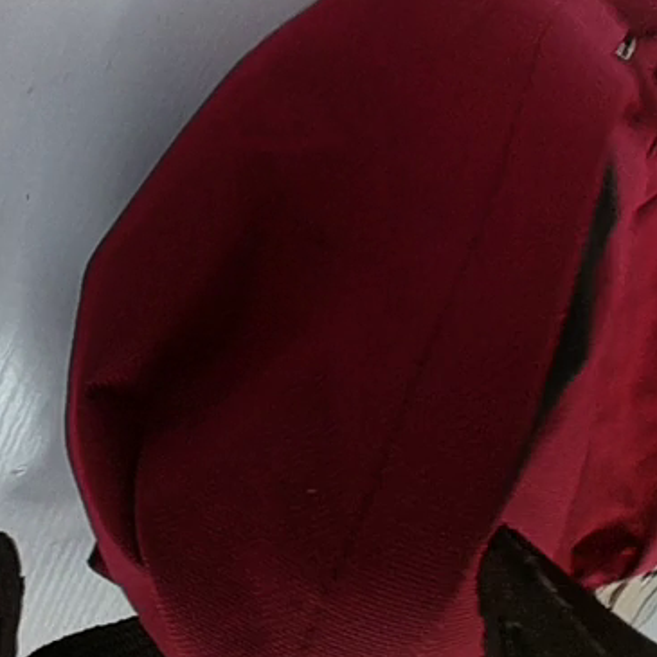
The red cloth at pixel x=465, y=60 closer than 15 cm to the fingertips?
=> yes
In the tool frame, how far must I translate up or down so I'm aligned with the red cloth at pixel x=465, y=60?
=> up: 7.1 cm
